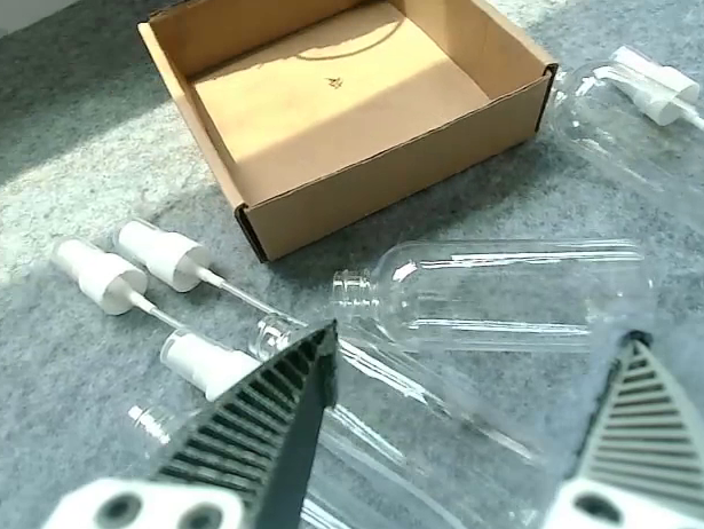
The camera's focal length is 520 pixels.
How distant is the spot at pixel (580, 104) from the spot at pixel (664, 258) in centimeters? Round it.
9cm
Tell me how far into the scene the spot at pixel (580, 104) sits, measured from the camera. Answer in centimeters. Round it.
Around 27cm.
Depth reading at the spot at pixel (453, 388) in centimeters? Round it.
Its depth is about 20cm.
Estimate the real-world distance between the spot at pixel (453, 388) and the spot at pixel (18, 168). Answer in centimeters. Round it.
Looks like 26cm.
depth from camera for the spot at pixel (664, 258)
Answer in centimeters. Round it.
Approximately 22cm.
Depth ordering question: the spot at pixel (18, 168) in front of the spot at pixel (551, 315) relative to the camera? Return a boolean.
False
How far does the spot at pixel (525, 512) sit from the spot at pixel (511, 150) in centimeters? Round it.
Somewhere around 16cm.
